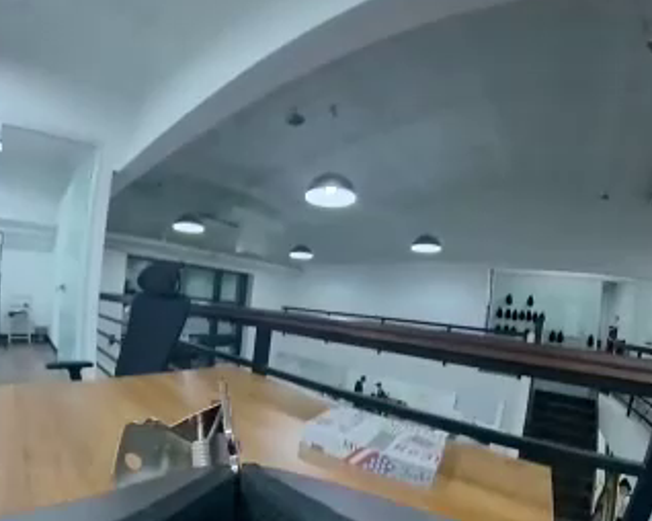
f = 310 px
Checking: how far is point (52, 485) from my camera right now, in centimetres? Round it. 24 centimetres
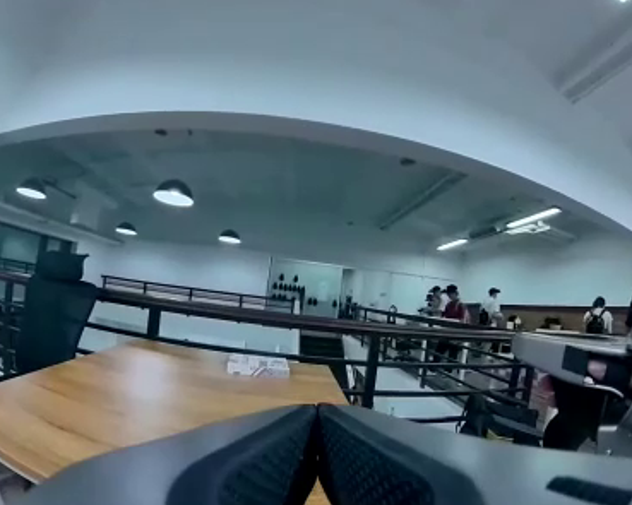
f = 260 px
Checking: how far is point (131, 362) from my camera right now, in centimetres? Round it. 87 centimetres
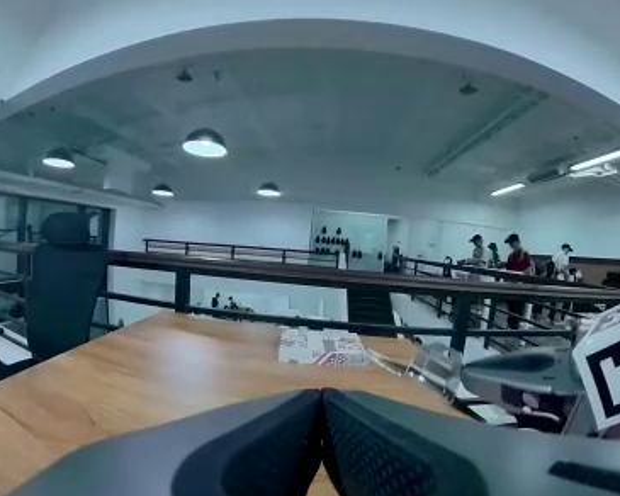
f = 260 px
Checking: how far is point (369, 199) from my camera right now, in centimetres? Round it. 624 centimetres
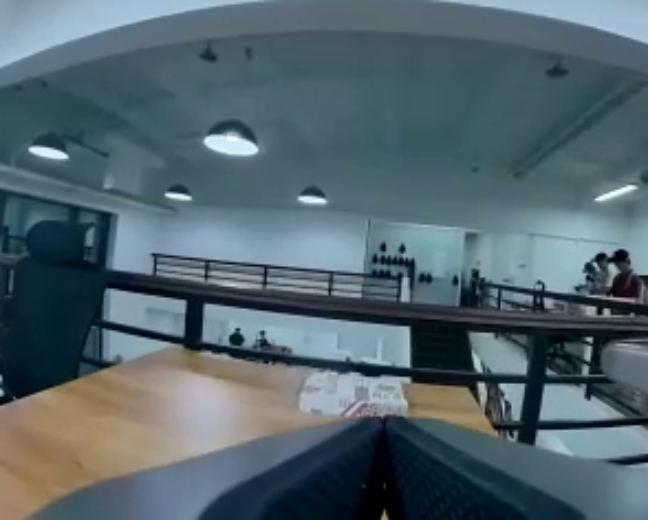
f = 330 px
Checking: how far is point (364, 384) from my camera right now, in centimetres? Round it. 85 centimetres
